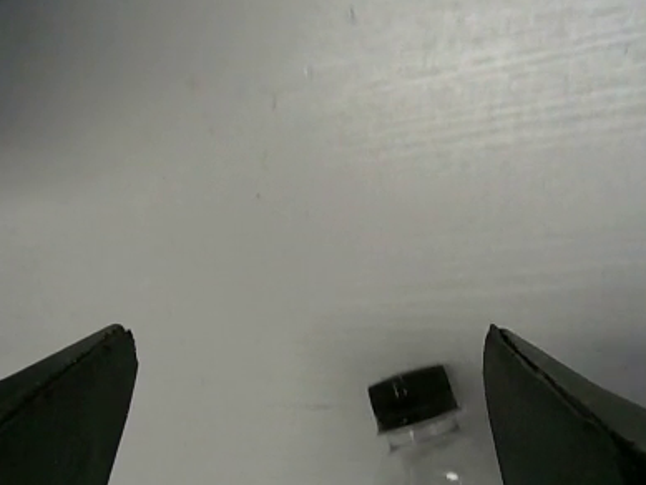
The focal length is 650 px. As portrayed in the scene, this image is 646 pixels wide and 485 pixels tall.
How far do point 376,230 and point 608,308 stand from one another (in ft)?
0.293

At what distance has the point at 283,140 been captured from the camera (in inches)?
10.56

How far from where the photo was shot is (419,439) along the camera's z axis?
0.226 m

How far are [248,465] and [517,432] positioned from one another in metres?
0.197

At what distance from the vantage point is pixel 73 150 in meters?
0.314

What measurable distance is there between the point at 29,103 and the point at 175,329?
0.440 feet

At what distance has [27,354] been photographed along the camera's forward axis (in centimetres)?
34.1

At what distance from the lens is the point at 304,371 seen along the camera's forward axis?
0.900 feet

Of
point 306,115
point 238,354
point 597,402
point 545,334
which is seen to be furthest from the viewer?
point 238,354

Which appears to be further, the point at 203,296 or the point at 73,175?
the point at 73,175

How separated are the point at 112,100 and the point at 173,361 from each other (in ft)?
0.404

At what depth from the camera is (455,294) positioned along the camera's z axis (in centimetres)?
24.5

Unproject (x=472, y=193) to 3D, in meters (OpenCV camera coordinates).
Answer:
(0.055, -0.018, 0.239)

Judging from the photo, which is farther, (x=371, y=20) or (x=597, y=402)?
(x=371, y=20)

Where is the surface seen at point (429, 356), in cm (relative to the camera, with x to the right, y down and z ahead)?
(4.1, 4.4, 25.1)

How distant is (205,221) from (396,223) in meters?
0.088

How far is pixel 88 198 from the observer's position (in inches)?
12.35

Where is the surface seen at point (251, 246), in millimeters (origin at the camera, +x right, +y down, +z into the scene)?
(-30, 2, 279)

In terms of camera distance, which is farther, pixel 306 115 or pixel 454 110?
pixel 306 115

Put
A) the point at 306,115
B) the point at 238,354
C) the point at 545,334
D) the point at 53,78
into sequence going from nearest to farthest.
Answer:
the point at 545,334, the point at 306,115, the point at 238,354, the point at 53,78

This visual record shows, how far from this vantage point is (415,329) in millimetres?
252

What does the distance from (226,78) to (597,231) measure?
159mm

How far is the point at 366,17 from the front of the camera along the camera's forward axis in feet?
0.816
